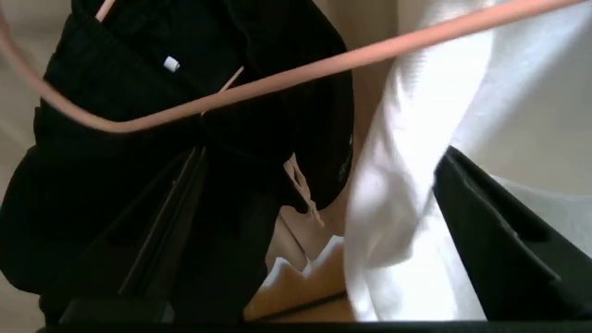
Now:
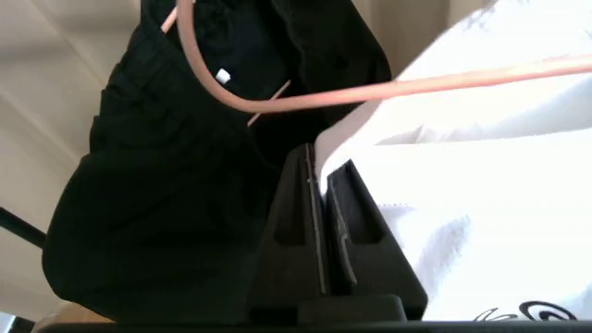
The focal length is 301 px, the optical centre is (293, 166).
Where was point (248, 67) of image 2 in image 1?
[198, 54]
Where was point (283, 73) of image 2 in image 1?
[235, 59]
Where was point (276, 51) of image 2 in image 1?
[225, 37]
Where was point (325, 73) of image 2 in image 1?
[276, 57]
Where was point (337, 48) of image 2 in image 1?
[288, 32]
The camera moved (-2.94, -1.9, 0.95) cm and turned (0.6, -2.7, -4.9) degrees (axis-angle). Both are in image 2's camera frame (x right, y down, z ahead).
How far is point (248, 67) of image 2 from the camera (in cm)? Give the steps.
Match in image 1: (198, 54)
Lens distortion: small
With the camera's turn undone = (198, 54) rotated by (-0.6, 2.7, 4.9) degrees = (223, 52)
Disparity in x = 223 - 248 = -25 px
Pixels from centre = 223 - 293 = -70 px
Depth = (focal length * move right - pixels from centre * move ahead) / disparity = (301 * (-2.94) - (-70) * 0.95) / (-25) = (-884.94 - (-66.5)) / (-25) = -818.44 / (-25) = 32.7 cm
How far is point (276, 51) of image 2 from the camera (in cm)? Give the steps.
Match in image 1: (225, 37)
Lens distortion: small
With the camera's turn undone = (225, 37) rotated by (-0.6, 2.7, 4.9) degrees = (251, 37)
Disparity in x = 251 - 276 = -25 px
Pixels from centre = 251 - 293 = -42 px
Depth = (focal length * move right - pixels from centre * move ahead) / disparity = (301 * (-2.94) - (-42) * 0.95) / (-25) = (-884.94 - (-39.9)) / (-25) = -845.04 / (-25) = 33.8 cm
